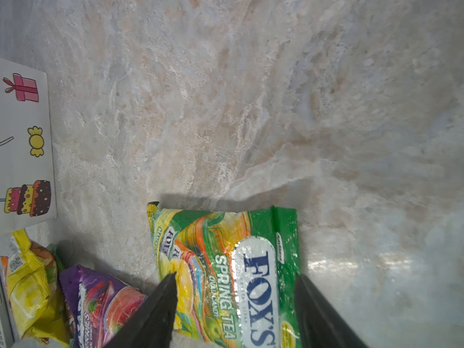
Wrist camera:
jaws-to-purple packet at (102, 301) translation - left by 16.7 cm, down by 14.9 cm, forward by 8.5 cm
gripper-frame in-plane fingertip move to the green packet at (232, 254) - left by 0.6 cm, down by 3.5 cm
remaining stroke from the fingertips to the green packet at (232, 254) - 5.0 cm
